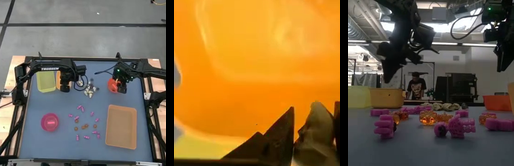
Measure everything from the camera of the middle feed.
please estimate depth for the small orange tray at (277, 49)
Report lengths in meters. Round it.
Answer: 0.18
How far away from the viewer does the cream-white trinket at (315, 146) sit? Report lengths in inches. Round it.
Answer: 3
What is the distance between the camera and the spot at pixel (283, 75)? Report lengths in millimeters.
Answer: 198
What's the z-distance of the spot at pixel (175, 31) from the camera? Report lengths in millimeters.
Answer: 163
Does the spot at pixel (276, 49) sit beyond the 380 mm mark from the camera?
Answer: No.
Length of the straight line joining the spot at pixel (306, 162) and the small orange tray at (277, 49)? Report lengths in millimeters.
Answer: 113
